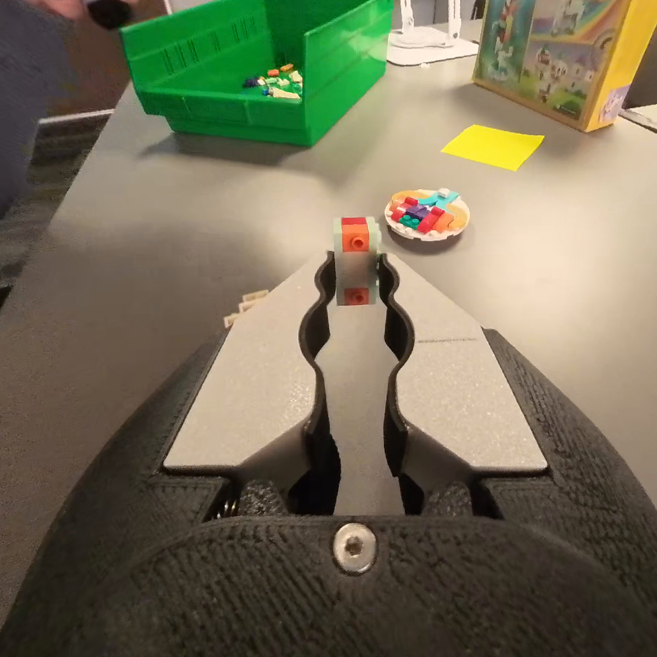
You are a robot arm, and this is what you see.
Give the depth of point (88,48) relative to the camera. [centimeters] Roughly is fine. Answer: 216 cm
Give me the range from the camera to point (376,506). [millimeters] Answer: 161 mm
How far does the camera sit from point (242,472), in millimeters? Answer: 68 mm
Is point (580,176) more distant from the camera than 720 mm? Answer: Nope
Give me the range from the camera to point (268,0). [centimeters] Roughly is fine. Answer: 51 cm
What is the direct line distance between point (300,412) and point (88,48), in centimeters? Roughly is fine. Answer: 303 cm
